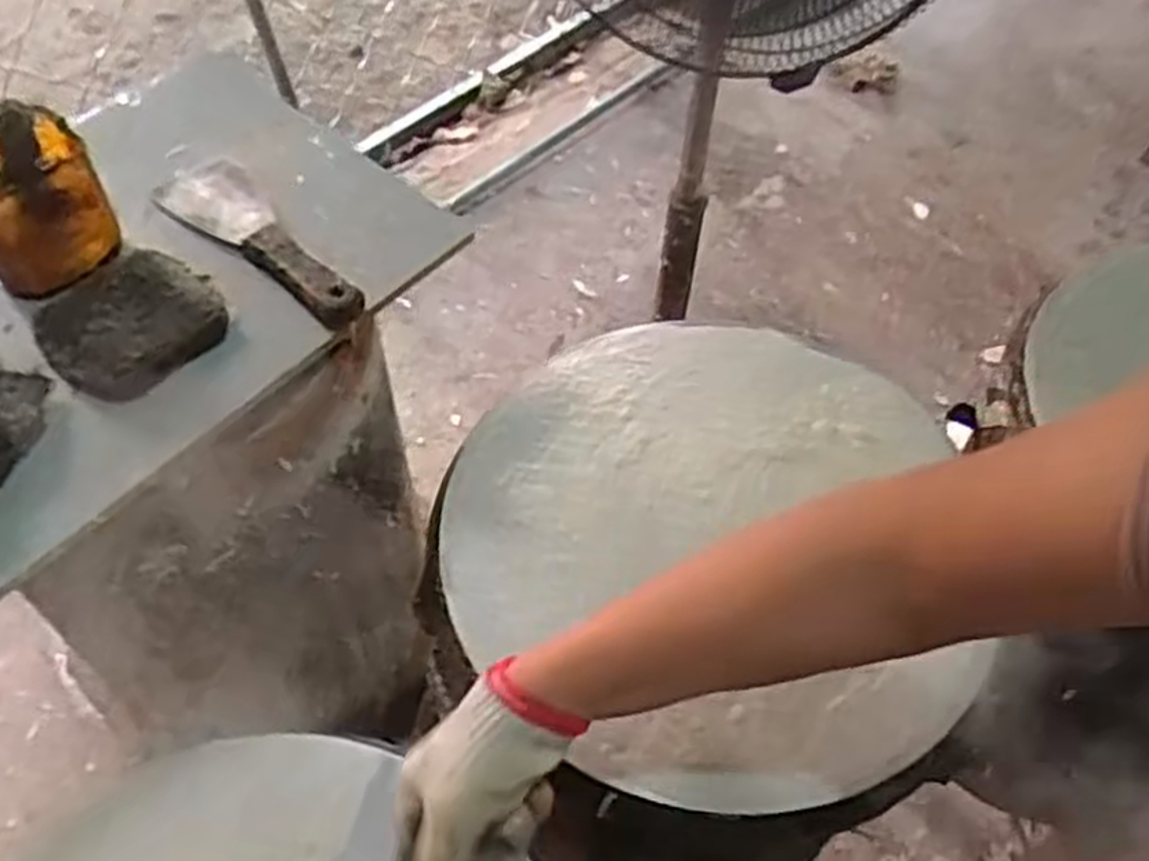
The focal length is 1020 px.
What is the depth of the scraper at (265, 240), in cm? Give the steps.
Opposite edges: (173, 176), (364, 311)
True size ≈ 17.4 cm
Size in pixels = sqrt((364 - 173)^2 + (311 - 176)^2) = 234 px
Distance = focal length * true size / size in pixels = 1020 * 17.4 / 234 = 75.8 cm
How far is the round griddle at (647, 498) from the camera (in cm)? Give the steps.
Opposite edges: (459, 642), (997, 642)
True size ≈ 38.8 cm
Size in pixels = 997 - 459 = 538 px
Distance = focal length * true size / size in pixels = 1020 * 38.8 / 538 = 73.6 cm
